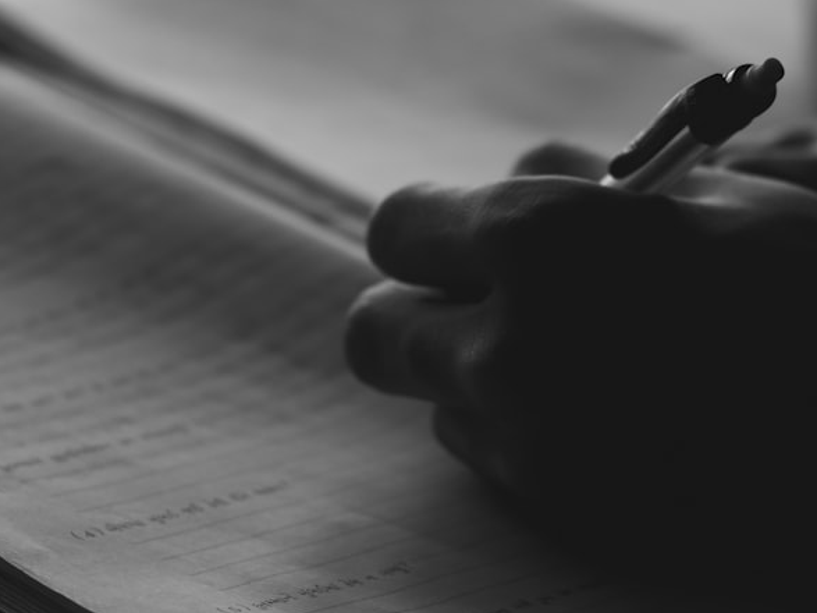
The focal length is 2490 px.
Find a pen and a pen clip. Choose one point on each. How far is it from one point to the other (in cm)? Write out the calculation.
Pen: pixel (693, 127), depth ≈ 45.3 cm
Pen clip: pixel (659, 131), depth ≈ 46.2 cm
Difference in the image plane ≈ 0.6 cm
Depth difference = 46.2 - 45.3 = 0.9 cm
Straight-line distance = √(difference in the image plane² + depth difference²) = √(0.6² + 0.9²) = 1.1 cm
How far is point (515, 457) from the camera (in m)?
0.460
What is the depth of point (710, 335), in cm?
45.4
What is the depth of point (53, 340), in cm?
52.1
